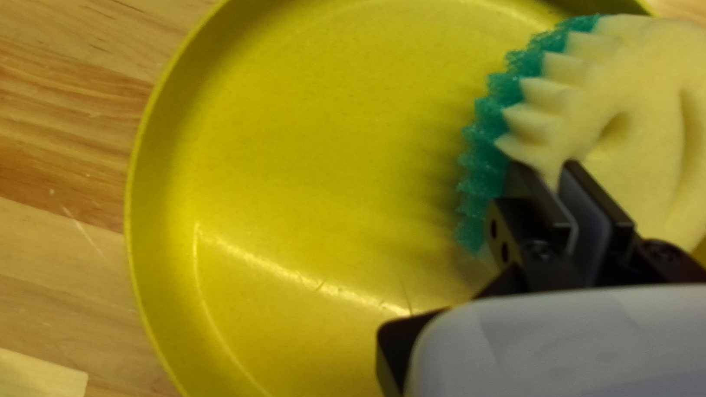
Quick check: how far is the spot at pixel (326, 268) from the yellow plate @ (309, 167)? Report lengths in mm. Return JSON.
Answer:
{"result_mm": 47}
Distance from the spot at pixel (174, 280) to the spot at pixel (47, 302)? Report lengths in mm. Return JSON.
Answer:
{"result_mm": 64}
What's the distance from my viewpoint to the yellow plate @ (309, 167)? Report lengths in mm. Return JSON.
Answer:
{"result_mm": 205}
Guess how far the spot at pixel (308, 204) is from the lens. Report lengths in mm. Return JSON.
Answer:
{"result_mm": 208}
I'm trying to figure out how much farther back the spot at pixel (174, 280) is than the spot at pixel (536, 222). Any idea? Report lengths in mm. Return JSON.
Answer:
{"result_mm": 80}
How far is the spot at pixel (536, 222) away from the spot at pixel (233, 97)? Report lengths in mm. Return JSON.
Answer:
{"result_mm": 136}
